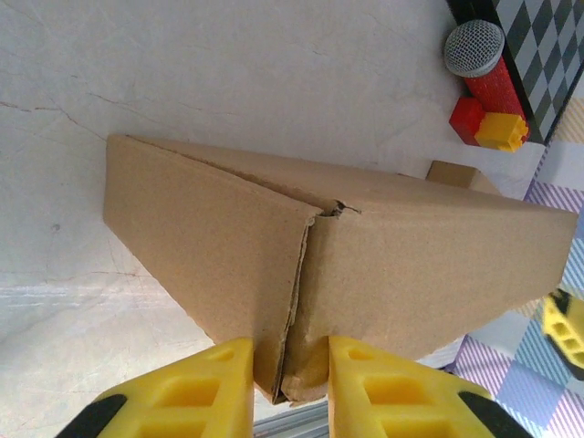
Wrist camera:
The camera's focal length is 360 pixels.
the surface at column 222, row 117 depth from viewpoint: 229 millimetres
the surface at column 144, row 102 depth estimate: 197 millimetres
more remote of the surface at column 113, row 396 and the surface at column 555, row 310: The surface at column 555, row 310
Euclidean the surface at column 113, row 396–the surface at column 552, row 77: 586 millimetres
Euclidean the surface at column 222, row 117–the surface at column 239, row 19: 59 millimetres
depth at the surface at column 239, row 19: 216 millimetres
